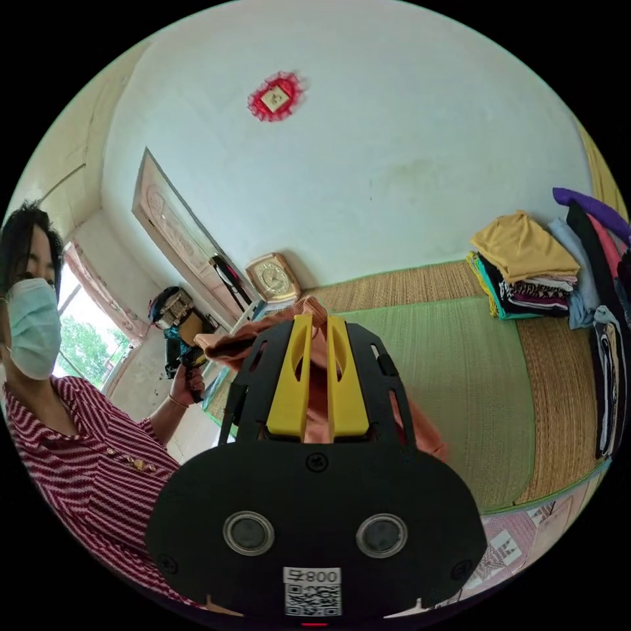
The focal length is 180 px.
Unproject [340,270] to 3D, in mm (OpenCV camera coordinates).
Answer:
(129, -294, 1052)

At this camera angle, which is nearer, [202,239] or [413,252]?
[413,252]

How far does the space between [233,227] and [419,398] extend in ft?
4.38

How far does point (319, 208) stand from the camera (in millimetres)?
799

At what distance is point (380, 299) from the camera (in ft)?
2.73

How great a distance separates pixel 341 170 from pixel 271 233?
0.55m

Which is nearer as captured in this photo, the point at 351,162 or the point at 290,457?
the point at 290,457

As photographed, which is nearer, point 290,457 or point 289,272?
point 290,457

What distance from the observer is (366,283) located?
0.97 metres

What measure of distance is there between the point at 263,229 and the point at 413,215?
81.5 centimetres

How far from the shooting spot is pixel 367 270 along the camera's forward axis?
98.4 cm

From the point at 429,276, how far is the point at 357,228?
41.3 cm

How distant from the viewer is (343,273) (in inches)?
41.52

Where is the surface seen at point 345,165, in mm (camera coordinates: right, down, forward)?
(113, -643, 602)

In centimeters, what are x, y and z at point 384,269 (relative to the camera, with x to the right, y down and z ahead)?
(36.1, -27.5, 93.8)

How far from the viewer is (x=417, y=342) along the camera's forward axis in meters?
0.59

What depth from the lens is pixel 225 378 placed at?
39.98 inches

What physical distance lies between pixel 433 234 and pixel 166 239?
2.38m

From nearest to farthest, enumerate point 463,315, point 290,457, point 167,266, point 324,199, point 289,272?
point 290,457 → point 463,315 → point 324,199 → point 289,272 → point 167,266

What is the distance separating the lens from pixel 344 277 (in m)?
1.08

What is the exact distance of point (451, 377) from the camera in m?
0.45

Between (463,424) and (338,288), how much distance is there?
903mm

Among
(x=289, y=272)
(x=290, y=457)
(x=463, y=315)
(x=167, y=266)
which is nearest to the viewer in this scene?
(x=290, y=457)
